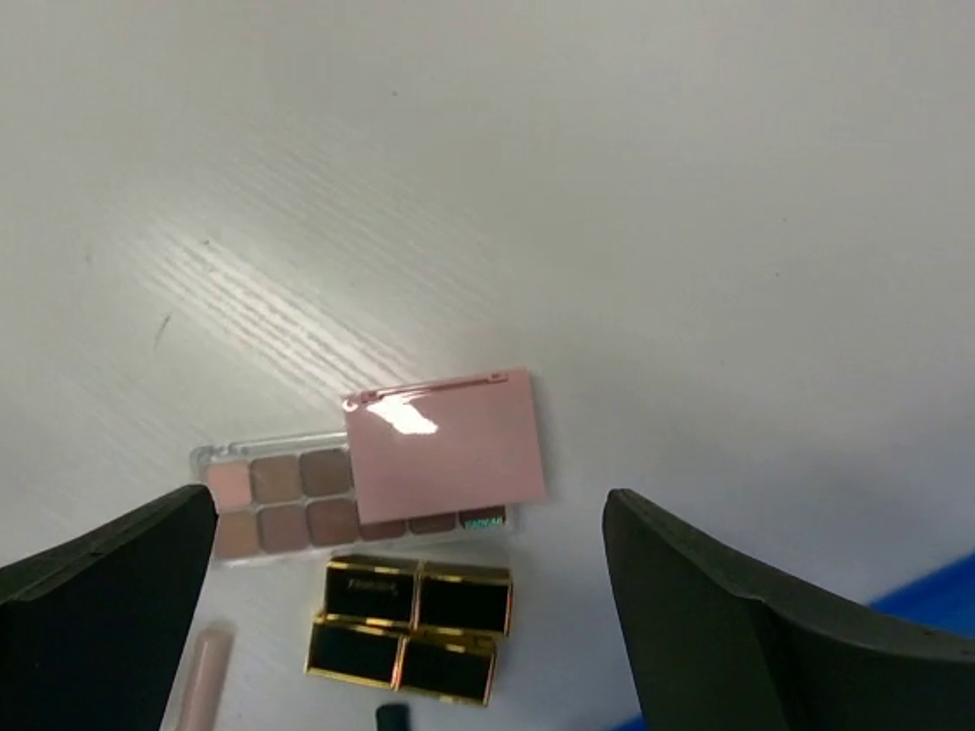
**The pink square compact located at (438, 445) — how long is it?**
Looks like 73 mm.

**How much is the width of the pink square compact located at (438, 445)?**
51 mm

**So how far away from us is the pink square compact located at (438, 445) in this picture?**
I'd estimate 266 mm.

